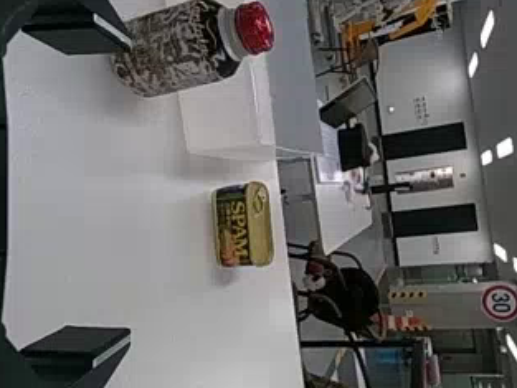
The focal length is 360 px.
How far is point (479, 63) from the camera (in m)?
6.60
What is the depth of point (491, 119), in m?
6.33
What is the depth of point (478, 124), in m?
6.53
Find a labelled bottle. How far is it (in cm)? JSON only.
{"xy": [194, 38], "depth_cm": 26.8}
